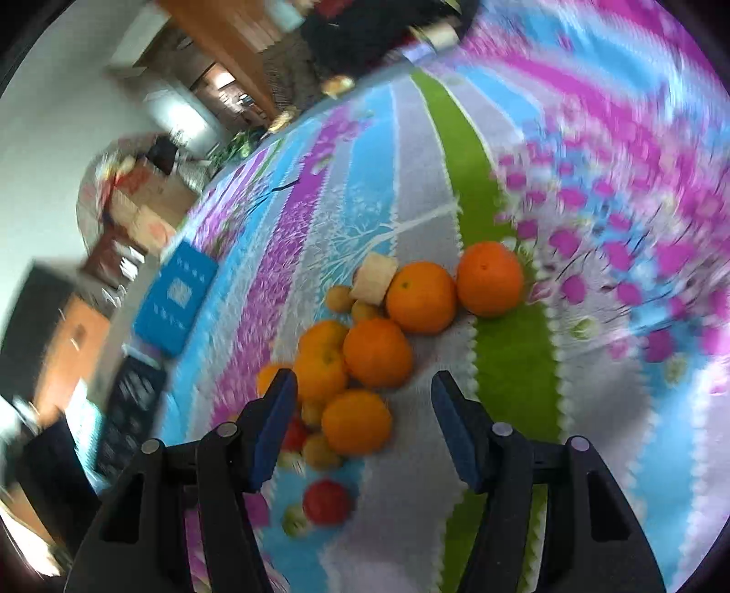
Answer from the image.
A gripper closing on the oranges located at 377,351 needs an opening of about 3.8 cm.
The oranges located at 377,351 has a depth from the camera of 14.7 cm.
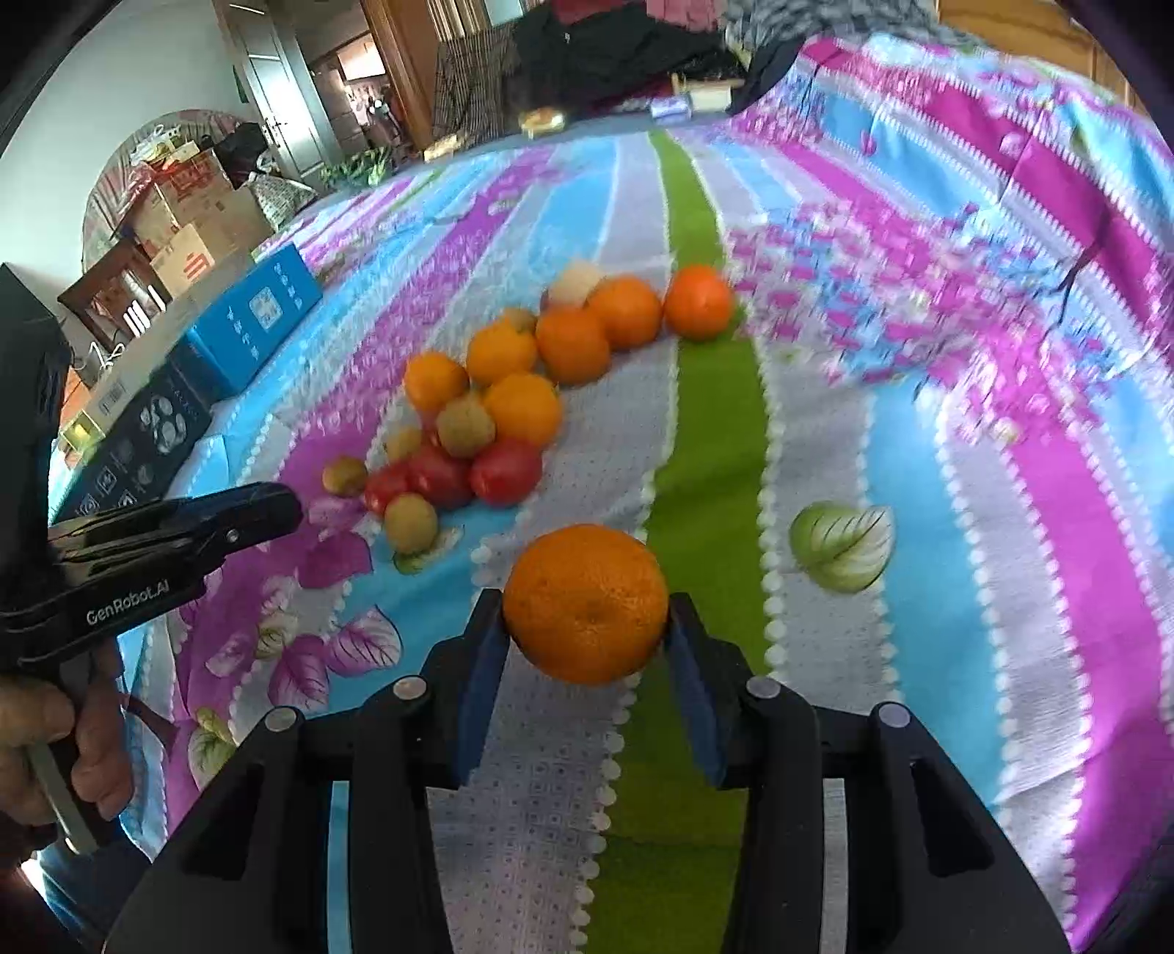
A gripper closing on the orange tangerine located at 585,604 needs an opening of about 4.1 cm.
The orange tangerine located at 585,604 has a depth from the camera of 10.1 cm.
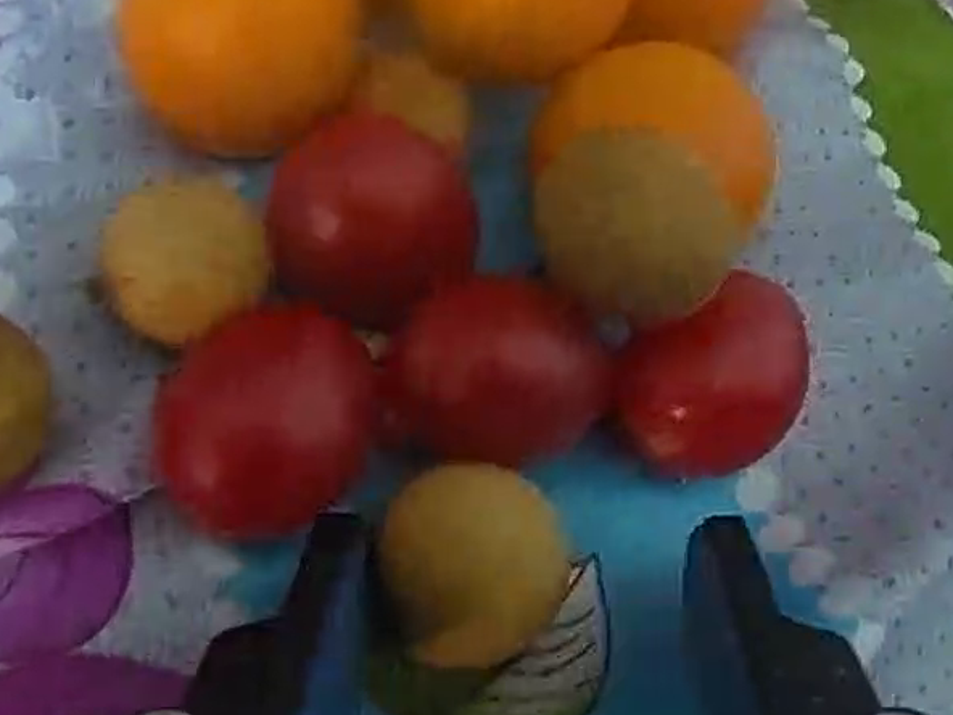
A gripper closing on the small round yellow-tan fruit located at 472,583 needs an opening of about 2.2 cm.
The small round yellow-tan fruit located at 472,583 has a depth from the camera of 10.9 cm.
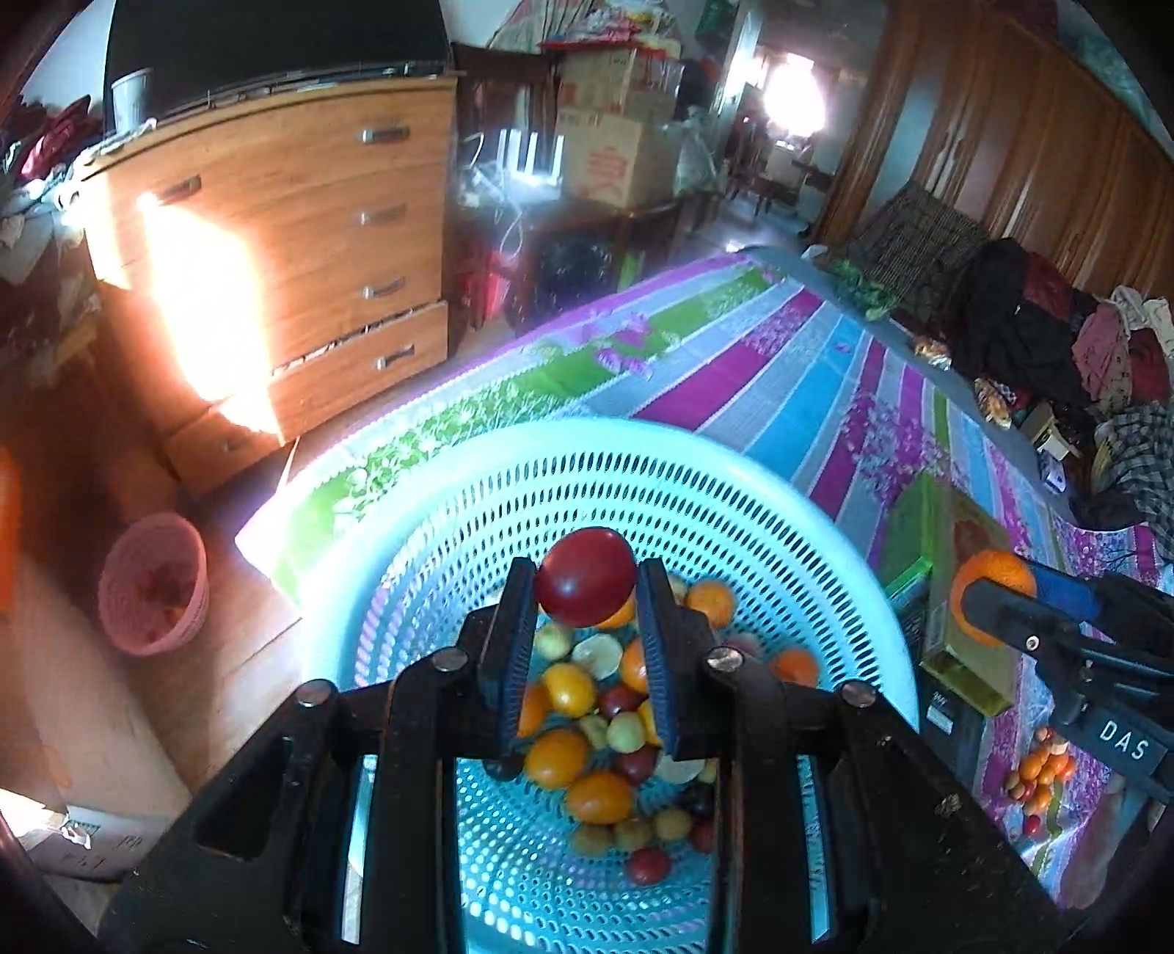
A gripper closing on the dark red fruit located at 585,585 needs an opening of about 2.9 cm.
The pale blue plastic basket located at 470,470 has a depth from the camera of 25.0 cm.
